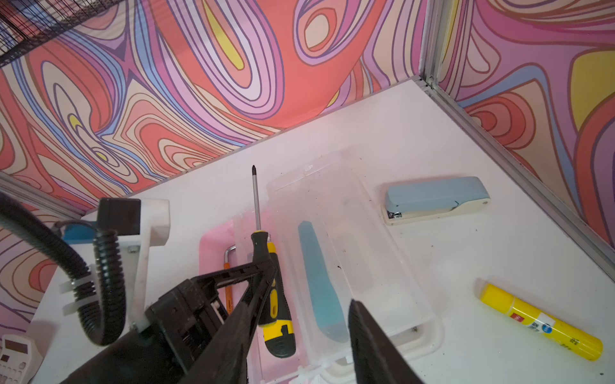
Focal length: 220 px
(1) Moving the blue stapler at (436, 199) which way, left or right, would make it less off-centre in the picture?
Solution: left
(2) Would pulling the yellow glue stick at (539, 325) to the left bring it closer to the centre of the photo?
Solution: yes
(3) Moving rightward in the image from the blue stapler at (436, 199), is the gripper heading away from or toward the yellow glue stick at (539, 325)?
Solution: toward
